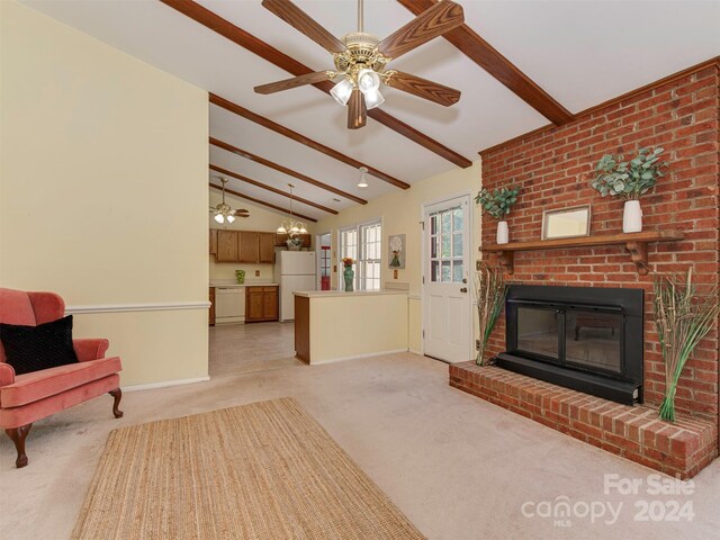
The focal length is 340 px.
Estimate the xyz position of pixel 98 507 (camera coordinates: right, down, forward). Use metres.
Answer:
(-1.30, 1.18, 1.70)

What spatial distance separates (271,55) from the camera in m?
2.88

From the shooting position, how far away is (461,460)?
7.06ft

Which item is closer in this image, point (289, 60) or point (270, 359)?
point (289, 60)

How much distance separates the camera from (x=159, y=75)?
356 cm

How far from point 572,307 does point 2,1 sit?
559 centimetres

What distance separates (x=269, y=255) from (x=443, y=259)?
4997 millimetres

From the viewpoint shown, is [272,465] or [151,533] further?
[272,465]

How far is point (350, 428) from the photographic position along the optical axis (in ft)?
8.56

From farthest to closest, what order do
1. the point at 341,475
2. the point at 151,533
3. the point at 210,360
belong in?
the point at 210,360 → the point at 341,475 → the point at 151,533

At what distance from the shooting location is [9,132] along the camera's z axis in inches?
118

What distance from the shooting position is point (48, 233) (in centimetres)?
316

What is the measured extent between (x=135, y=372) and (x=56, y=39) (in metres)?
3.23

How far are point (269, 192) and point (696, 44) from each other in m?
6.29

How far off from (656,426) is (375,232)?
15.3 feet

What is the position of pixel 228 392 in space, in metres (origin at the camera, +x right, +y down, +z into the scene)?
(-1.30, 1.21, 3.38)

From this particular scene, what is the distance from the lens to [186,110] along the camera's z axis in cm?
369

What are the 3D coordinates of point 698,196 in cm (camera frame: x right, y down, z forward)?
(221, -48, 224)

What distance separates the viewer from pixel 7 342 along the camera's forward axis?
2.44 m

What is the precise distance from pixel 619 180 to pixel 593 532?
7.22 ft

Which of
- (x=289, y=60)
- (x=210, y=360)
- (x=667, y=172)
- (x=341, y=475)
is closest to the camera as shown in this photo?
(x=341, y=475)

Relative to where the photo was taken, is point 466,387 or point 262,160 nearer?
point 466,387

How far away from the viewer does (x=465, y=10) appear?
2.16 m
